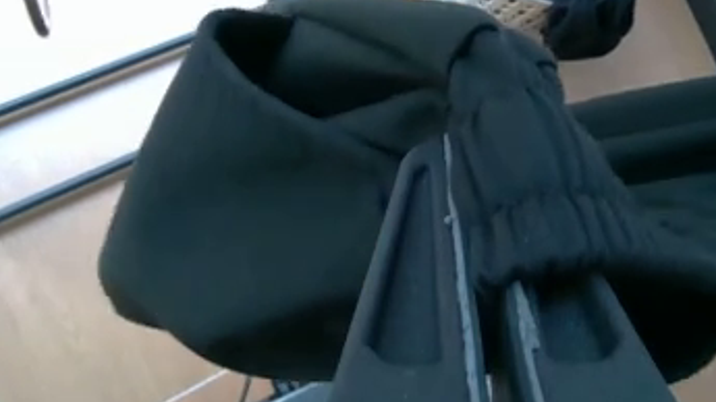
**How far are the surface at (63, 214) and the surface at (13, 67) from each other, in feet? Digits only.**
1.0

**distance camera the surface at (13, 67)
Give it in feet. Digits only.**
4.5

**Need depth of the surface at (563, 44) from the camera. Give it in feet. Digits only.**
4.2

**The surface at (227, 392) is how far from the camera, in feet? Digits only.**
4.5

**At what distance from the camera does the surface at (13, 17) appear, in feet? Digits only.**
4.5

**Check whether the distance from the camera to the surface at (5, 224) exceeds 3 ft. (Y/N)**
Y

